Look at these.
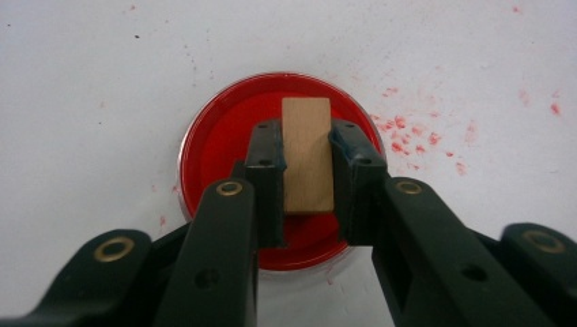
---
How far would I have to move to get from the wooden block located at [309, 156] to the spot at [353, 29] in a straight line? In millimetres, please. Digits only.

81

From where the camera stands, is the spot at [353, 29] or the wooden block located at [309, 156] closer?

wooden block located at [309, 156]

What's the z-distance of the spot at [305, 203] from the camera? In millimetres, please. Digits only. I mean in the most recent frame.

95

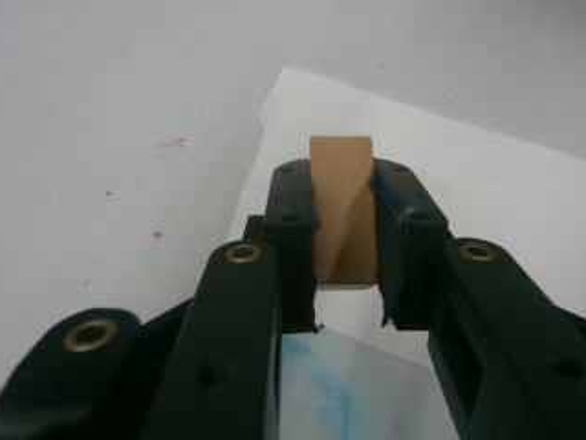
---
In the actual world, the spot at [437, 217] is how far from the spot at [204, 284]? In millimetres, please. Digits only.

48

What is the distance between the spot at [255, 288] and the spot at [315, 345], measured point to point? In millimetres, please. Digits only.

90

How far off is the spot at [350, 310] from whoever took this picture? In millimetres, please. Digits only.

153

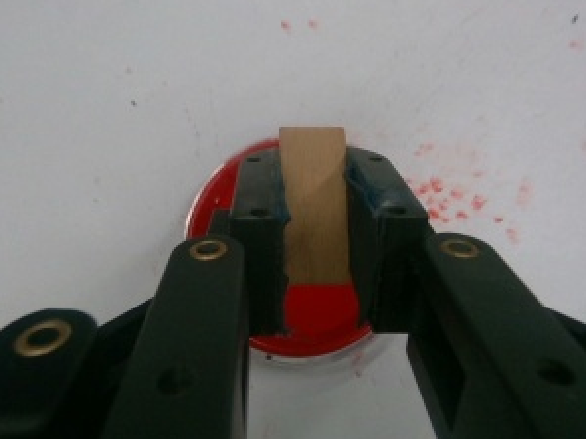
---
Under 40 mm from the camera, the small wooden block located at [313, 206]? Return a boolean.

false

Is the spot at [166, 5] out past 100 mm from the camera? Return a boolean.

true

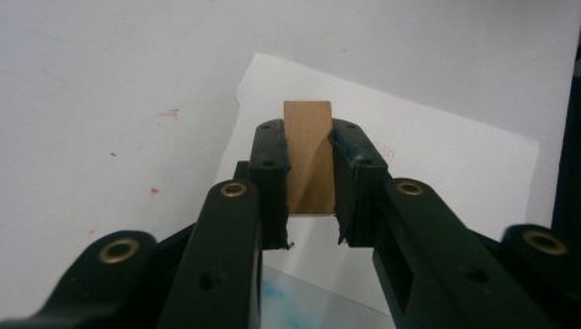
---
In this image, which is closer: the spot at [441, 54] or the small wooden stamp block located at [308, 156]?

small wooden stamp block located at [308, 156]

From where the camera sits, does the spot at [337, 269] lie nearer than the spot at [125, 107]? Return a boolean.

true

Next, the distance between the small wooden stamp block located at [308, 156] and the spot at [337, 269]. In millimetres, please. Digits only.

63

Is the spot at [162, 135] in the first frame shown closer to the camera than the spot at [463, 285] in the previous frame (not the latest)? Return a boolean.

false

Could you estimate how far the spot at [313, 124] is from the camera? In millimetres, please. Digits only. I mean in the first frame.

97

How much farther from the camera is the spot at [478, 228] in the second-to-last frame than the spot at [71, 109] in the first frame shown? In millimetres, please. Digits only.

27

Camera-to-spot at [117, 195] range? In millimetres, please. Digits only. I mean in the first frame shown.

122

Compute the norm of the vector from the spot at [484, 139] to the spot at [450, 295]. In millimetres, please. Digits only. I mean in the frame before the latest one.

119

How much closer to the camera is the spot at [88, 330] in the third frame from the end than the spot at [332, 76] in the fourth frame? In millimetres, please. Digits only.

103

